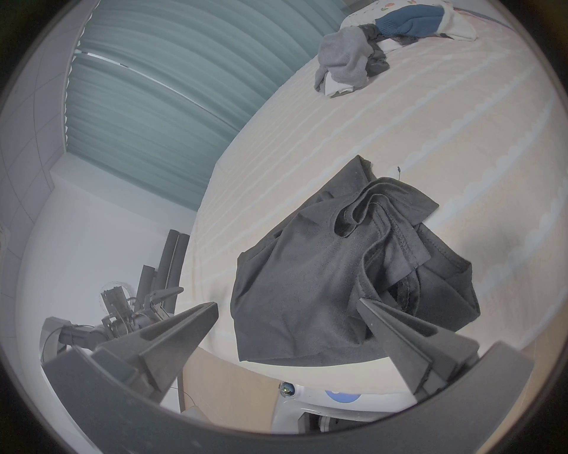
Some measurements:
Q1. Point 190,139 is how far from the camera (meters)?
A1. 1.385 meters

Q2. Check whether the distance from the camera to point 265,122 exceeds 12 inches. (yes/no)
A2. yes

